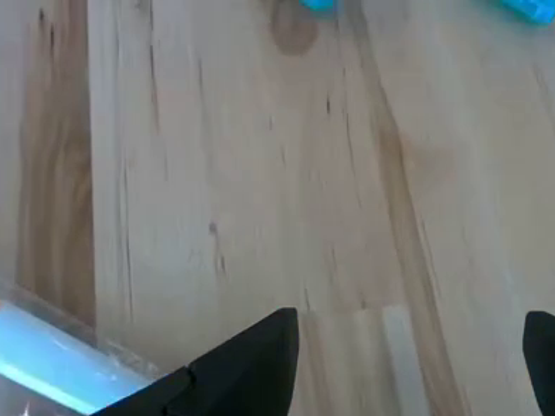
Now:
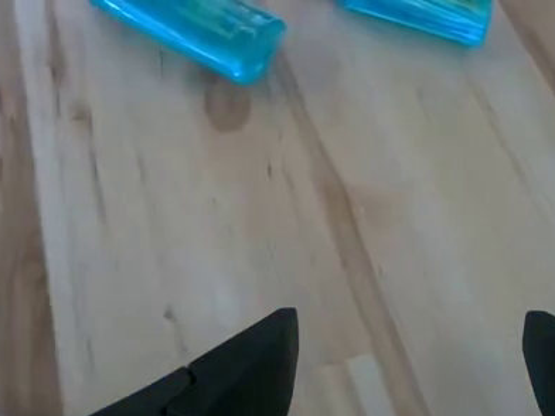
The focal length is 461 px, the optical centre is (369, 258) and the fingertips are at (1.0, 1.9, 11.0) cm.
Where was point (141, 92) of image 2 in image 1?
out of view
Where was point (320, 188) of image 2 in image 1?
[376, 134]
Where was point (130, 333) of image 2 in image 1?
[171, 240]
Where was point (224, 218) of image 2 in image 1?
[278, 144]
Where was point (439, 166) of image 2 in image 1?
[492, 136]
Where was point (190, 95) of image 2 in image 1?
[256, 8]
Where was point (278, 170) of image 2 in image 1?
[337, 107]
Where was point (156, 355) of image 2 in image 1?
[194, 268]
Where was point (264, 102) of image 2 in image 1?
[330, 32]
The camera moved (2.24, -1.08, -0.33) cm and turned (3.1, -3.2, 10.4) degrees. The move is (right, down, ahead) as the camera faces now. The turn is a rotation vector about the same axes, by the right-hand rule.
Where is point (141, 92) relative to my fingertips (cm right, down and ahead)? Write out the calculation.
Match in image 1: out of view, so can't triangulate
Estimated depth ~ 16.8 cm
Right of the camera ~ -8.4 cm
Down from the camera ~ -6.2 cm
Offset = (right, down, depth) - fingertips = (-8.4, -6.2, 16.8) - (1.0, 1.9, 11.0) = (-9.4, -8.1, 5.8) cm
Would closing now pinch that exact spot? no
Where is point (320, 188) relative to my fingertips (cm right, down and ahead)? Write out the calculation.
Match in image 1: (376, 134)
Lens distortion: small
Corrected for the turn = (376, 134) rotated by (-3.1, 3.2, -10.4) degrees = (381, 159)
Shift in x = 381 - 320 = 61 px
Pixels from centre = 381 - 369 = 12 px
Depth = (focal length * move right - pixels from centre * move ahead) / shift = (461 * 2.24 - 12 * (-0.33)) / 61 = (1032.64 - (-3.96)) / 61 = 1036.6 / 61 = 17.0 cm
Right of the camera = (x - centre x) * depth / focal length = (320 - 369) * 17.0 / 461 = -1.8 cm
Down from the camera = (y - centre y) * depth / focal length = (188 - 258) * 17.0 / 461 = -2.6 cm
Offset = (right, down, depth) - fingertips = (-1.8, -2.6, 17.0) - (1.0, 1.9, 11.0) = (-2.8, -4.5, 6.0) cm
Would closing now pinch that exact spot? no
